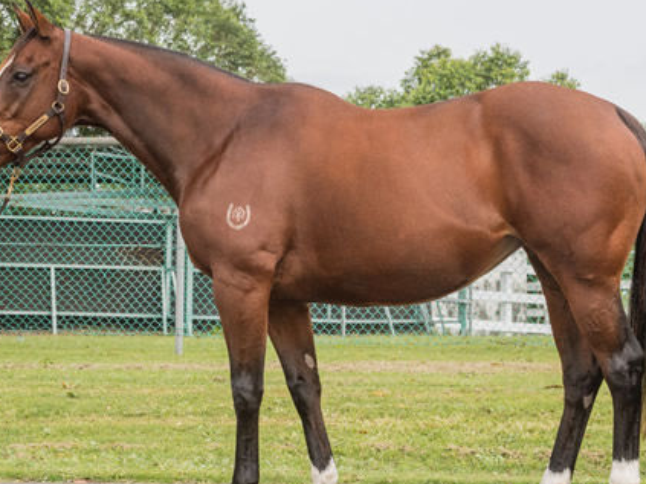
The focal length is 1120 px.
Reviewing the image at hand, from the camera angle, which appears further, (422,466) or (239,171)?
(422,466)

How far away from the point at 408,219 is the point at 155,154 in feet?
4.09

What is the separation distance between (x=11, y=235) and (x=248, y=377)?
13739 mm

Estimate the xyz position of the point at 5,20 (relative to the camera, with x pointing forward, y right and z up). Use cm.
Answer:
(2588, -731, 510)

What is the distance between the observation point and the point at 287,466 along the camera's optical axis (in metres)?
6.59

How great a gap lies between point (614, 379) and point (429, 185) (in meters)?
1.13

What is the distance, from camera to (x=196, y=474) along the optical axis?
6.15m

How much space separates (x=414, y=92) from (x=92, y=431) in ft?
151

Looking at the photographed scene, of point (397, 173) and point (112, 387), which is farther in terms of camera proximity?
point (112, 387)

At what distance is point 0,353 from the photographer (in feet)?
43.0

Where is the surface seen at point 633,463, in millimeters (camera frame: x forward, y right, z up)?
(4699, 1312, -937)

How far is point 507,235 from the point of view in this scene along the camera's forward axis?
479 cm

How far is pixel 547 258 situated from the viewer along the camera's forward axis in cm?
471

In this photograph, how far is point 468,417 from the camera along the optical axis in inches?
320

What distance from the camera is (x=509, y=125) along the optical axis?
4.77 m

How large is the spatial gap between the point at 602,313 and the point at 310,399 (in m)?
1.37

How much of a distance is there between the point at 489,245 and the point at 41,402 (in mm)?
5275

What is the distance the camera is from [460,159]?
479cm

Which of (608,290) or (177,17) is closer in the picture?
(608,290)

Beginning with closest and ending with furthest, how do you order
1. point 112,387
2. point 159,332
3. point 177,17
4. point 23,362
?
point 112,387 < point 23,362 < point 159,332 < point 177,17

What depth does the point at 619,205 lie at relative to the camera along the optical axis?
4.71m

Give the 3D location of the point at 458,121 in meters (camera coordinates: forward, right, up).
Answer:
(4.87, 0.59, 0.53)

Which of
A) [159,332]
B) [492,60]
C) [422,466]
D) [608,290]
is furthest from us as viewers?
[492,60]
